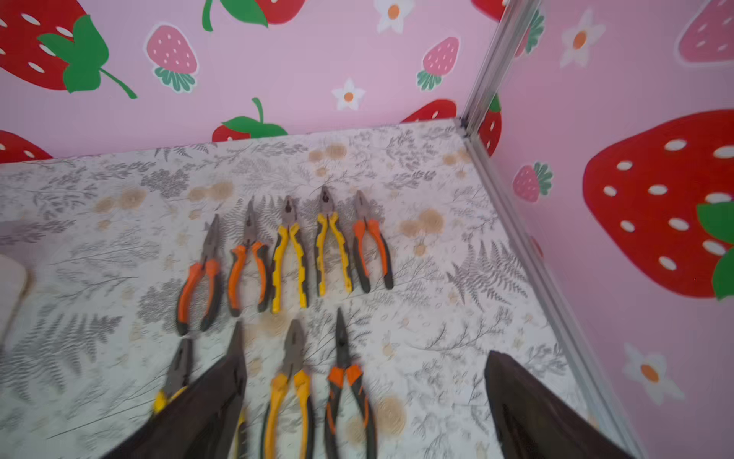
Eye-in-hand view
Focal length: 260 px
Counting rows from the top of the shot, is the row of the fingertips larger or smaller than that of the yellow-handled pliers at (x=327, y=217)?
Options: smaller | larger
larger
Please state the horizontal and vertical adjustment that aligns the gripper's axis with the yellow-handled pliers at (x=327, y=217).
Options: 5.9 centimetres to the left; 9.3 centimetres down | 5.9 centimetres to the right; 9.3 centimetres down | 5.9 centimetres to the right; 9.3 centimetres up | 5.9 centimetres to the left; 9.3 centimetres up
5.9 centimetres to the left; 9.3 centimetres down
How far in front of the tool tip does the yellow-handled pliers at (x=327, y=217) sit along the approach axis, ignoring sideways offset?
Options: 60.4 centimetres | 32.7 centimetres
32.7 centimetres
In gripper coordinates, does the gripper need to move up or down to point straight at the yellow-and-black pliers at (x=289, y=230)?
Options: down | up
down
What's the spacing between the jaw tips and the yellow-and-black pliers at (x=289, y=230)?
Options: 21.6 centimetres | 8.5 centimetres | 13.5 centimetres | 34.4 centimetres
34.4 centimetres
